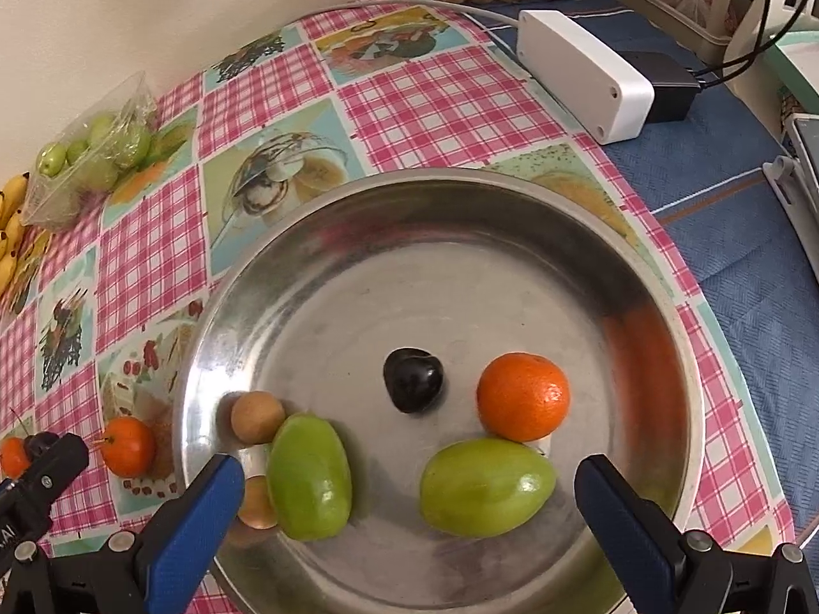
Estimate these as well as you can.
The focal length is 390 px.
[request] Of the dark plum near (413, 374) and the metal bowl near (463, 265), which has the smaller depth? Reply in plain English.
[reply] Between the dark plum near (413, 374) and the metal bowl near (463, 265), the one closer to the camera is the dark plum.
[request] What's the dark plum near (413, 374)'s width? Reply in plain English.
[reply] The estimated width of the dark plum near (413, 374) is 25 mm.
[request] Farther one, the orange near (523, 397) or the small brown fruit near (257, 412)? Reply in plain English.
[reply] Of the orange near (523, 397) and the small brown fruit near (257, 412), the one sitting further away is the small brown fruit.
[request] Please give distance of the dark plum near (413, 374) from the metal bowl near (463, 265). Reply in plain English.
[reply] The 3D distance between the dark plum near (413, 374) and the metal bowl near (463, 265) comes to 66 mm.
